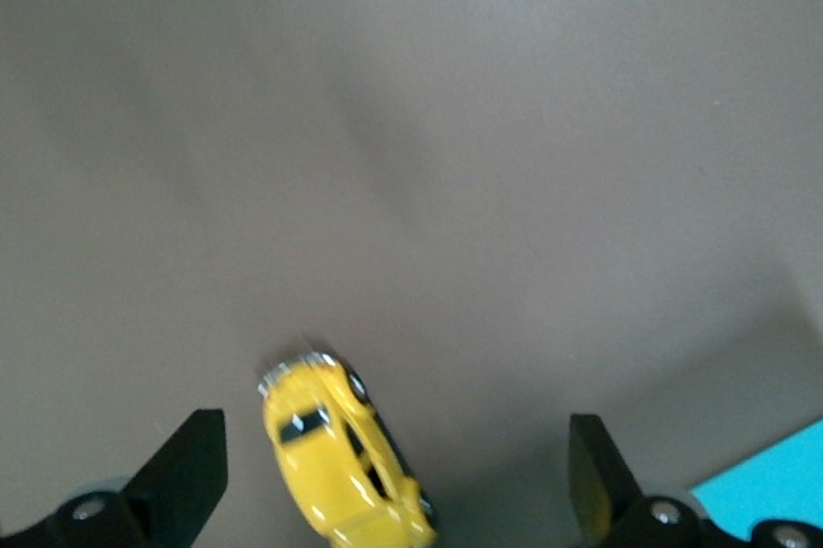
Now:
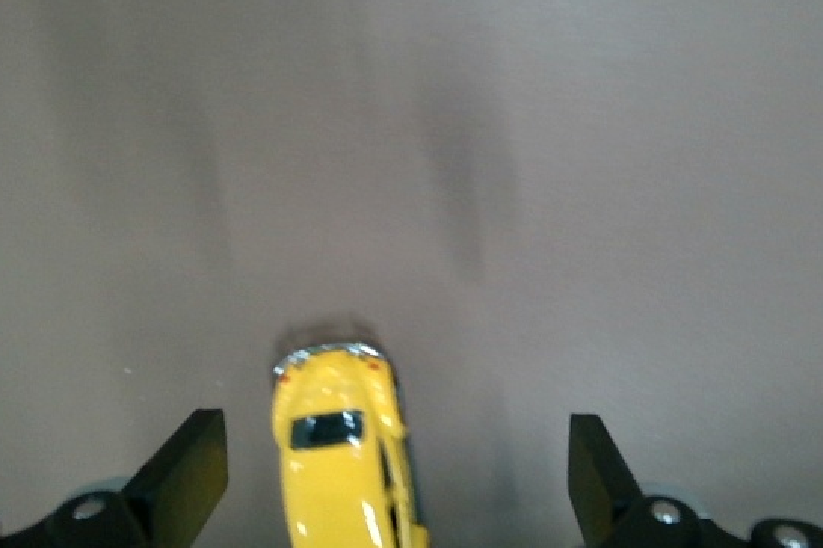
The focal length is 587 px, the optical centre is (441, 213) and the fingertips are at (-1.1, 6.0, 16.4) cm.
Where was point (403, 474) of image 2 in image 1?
[376, 442]
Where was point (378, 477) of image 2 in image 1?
[349, 449]
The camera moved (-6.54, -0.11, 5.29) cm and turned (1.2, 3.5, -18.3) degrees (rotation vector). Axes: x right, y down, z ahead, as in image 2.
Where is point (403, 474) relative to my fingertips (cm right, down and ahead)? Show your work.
In image 1: (376, 442)
Lens distortion: small
With the camera's turn undone = (376, 442) rotated by (-1.2, -3.5, 18.3) degrees = (267, 421)
Disparity in x = 267 − 403 = -136 px
Pixels from centre = 267 − 441 = -174 px
Depth = (focal length × move right − pixels from centre × move ahead) / disparity = (587 × (-6.54) − (-174) × 5.29) / (-136) = (-3838.98 − (-920.46)) / (-136) = -2918.52 / (-136) = 21.5 cm
Right of the camera = (x − centre x) × depth / focal length = (403 − 441) × 21.5 / 587 = -1.4 cm
Down from the camera = (y − centre y) × depth / focal length = (474 − 213) × 21.5 / 587 = 9.6 cm
Offset = (right, down, depth) − fingertips = (-1.4, 9.6, 21.5) − (-1.1, 6.0, 16.4) = (-0.3, 3.6, 5.1) cm
Would closing now pinch that exact spot? no
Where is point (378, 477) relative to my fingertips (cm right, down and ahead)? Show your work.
In image 1: (349, 449)
Lens distortion: small
With the camera's turn undone = (349, 449) rotated by (-1.2, -3.5, 18.3) degrees = (238, 419)
Disparity in x = 238 − 378 = -140 px
Pixels from centre = 238 − 441 = -203 px
Depth = (focal length × move right − pixels from centre × move ahead) / disparity = (587 × (-6.54) − (-203) × 5.29) / (-140) = (-3838.98 − (-1073.87)) / (-140) = -2765.11 / (-140) = 19.8 cm
Right of the camera = (x − centre x) × depth / focal length = (378 − 441) × 19.8 / 587 = -2.1 cm
Down from the camera = (y − centre y) × depth / focal length = (477 − 213) × 19.8 / 587 = 8.9 cm
Offset = (right, down, depth) − fingertips = (-2.1, 8.9, 19.8) − (-1.1, 6.0, 16.4) = (-1.0, 2.9, 3.4) cm
Would closing now pinch that exact spot? no
